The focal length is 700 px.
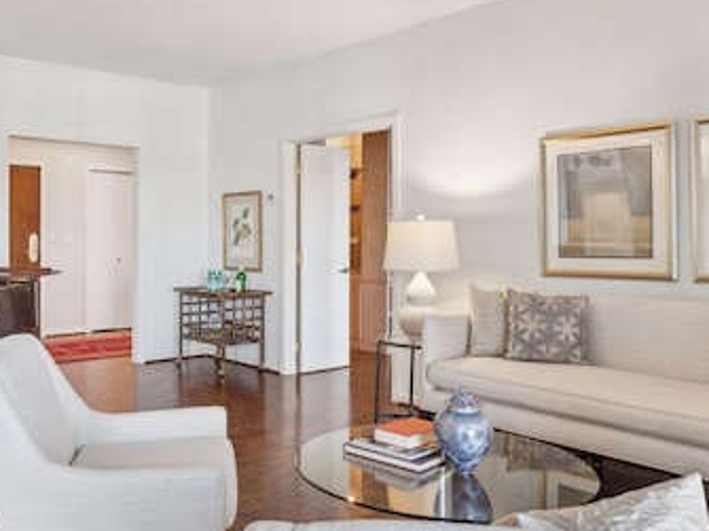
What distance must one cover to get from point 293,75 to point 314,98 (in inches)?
14.4

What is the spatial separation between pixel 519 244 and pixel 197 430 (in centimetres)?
269

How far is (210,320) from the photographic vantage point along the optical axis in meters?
6.79

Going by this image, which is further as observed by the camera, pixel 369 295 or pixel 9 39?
pixel 369 295

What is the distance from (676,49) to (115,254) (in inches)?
261

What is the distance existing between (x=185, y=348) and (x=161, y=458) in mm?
4720

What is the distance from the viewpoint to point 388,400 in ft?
17.3

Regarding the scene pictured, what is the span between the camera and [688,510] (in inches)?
47.5

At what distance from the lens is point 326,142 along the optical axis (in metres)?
6.69

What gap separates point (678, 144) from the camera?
3.95m

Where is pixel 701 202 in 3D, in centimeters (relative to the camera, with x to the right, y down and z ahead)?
(174, -33, 387)

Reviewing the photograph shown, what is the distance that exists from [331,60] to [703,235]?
3.11 meters

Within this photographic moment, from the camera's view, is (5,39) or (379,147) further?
(379,147)

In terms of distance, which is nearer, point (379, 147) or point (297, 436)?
point (297, 436)

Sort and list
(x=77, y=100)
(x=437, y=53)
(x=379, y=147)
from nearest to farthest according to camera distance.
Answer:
1. (x=437, y=53)
2. (x=77, y=100)
3. (x=379, y=147)

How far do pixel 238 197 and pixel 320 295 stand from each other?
1241mm

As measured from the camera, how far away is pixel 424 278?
190 inches

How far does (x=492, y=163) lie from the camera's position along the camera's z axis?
4.74 metres

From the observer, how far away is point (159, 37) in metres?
5.13

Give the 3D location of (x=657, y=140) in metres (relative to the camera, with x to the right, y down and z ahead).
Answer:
(1.59, -0.67, 4.00)

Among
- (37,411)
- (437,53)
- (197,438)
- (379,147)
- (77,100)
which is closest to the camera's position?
(37,411)

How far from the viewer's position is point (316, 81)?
5.87m

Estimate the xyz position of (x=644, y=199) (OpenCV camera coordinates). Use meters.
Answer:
(1.55, -0.36, 4.08)
